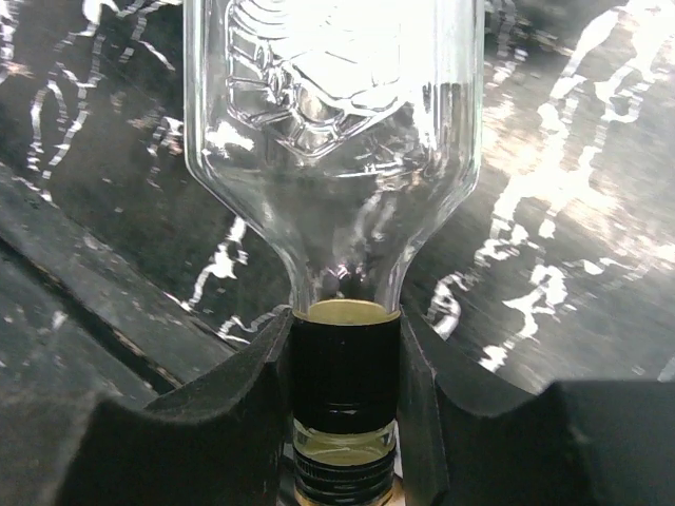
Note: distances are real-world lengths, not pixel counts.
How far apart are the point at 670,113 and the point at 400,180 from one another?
0.295ft

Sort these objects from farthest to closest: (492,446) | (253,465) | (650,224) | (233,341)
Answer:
(233,341) → (650,224) → (253,465) → (492,446)

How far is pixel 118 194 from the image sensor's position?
0.584 feet

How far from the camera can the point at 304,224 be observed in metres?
0.112

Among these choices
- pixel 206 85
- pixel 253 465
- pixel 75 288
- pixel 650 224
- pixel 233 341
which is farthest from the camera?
pixel 75 288

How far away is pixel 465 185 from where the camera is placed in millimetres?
118

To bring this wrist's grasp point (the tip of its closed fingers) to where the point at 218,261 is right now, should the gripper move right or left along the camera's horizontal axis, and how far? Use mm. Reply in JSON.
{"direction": "left", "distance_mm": 47}

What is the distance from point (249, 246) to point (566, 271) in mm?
107

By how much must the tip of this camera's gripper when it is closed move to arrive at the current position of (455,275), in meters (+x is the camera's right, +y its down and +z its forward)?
(0.035, -0.013, 0.000)

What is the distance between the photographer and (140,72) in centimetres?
17.2

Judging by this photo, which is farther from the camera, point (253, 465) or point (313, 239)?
point (313, 239)

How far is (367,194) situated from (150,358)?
0.128 m

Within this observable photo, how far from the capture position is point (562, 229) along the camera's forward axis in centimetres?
14.0

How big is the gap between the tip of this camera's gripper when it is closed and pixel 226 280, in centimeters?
5.0

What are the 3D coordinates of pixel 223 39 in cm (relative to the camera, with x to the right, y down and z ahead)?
(-2.6, -4.9, 10.6)

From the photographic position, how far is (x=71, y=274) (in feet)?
0.634

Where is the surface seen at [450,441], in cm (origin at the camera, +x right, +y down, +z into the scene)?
(1.7, 2.8, 6.7)

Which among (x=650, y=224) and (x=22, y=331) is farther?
(x=22, y=331)

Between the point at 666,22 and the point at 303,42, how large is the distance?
109mm

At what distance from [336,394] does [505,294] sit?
6.6 cm

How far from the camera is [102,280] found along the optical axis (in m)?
0.189

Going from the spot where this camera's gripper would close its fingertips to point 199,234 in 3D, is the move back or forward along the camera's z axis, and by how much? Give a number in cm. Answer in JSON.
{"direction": "forward", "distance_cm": 2.2}

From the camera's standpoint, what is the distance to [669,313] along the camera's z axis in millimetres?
135

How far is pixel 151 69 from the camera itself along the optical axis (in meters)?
0.171

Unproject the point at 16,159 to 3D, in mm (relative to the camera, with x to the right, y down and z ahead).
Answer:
(-130, -38, 188)

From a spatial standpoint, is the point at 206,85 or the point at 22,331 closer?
the point at 206,85

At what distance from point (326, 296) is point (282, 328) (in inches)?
0.57
